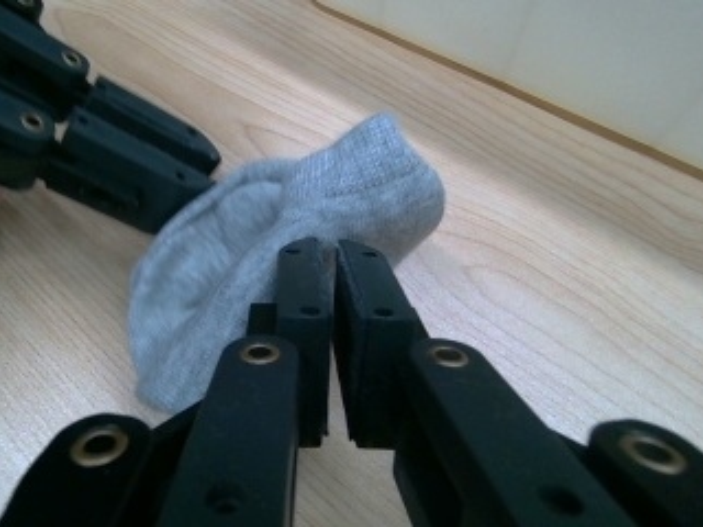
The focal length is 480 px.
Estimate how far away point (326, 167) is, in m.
0.093
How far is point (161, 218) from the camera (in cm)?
13.0
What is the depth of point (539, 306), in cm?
14.2
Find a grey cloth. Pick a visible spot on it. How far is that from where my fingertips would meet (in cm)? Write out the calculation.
Where the fingertips would meet: at (324, 291), depth ~ 11.2 cm
Grey cloth: at (361, 192), depth ~ 9.1 cm
Ahead = object depth - fingertip depth = 9.1 - 11.2 = -2.1 cm
Right of the fingertips ~ 0.5 cm
Down from the fingertips ~ -2.0 cm
Distance = sqrt(ahead**2 + right**2 + down**2) = sqrt((-2.1)**2 + 0.5**2 + (-2.0)**2) = 2.9 cm
